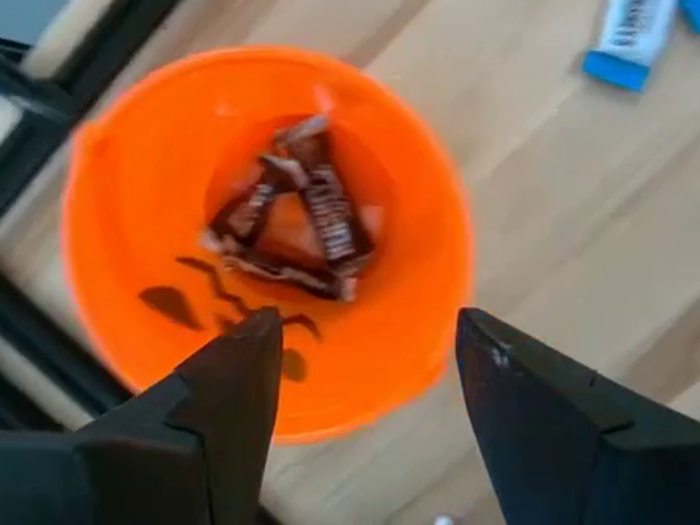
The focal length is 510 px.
Projected onto the approach axis, the distance from the fingertips to the round orange plastic cup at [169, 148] comes to 12 centimeters.
Projected onto the approach axis, the distance from the fingertips to the dark brown candy bar at [301, 141] comes to 18 centimeters.
In the wrist camera view, aligning the jaws with the round orange plastic cup takes a move of 8 centimeters left and 2 centimeters up.
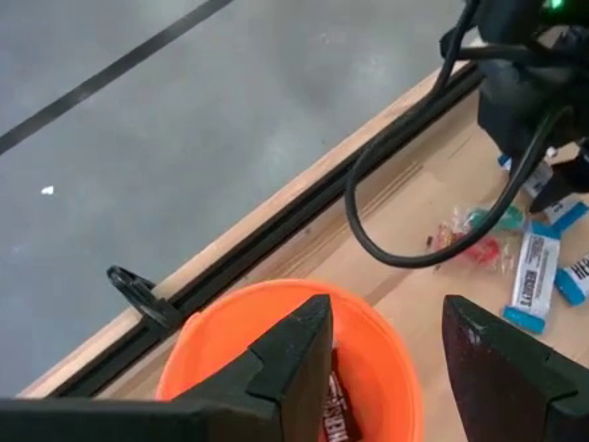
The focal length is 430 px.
Projected onto the approach axis, the distance from the fingertips to the orange plastic cup comes to 13 centimeters.
In the wrist camera view, aligning the jaws with the orange plastic cup takes a move of 9 centimeters left and 8 centimeters down.
